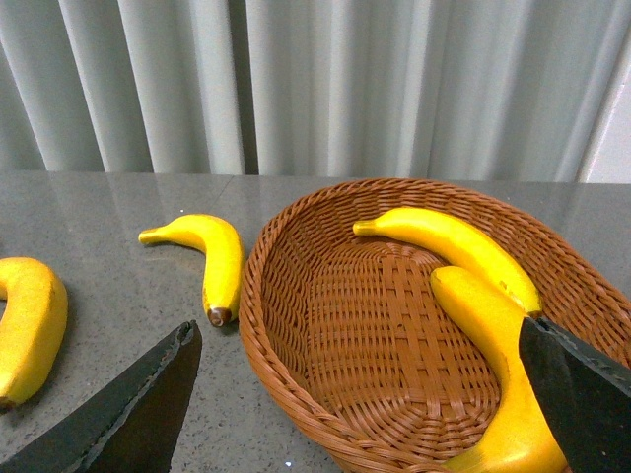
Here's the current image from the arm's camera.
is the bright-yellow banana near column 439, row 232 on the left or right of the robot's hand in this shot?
Right.
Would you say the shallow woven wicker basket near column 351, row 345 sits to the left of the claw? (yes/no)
No.
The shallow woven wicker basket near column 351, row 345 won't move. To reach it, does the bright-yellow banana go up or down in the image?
Down.
